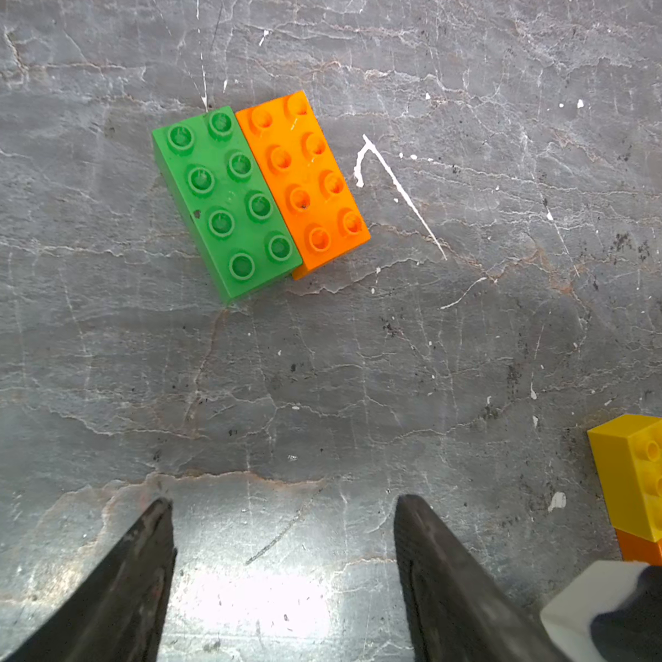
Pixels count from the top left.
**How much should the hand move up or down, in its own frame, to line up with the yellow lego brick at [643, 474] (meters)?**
0.06 m down

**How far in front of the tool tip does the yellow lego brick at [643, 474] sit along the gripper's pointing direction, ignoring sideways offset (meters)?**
0.06 m

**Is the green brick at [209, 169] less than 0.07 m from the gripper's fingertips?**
no

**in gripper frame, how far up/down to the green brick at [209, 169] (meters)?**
0.07 m up

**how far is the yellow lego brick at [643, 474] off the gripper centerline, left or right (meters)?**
0.17 m right

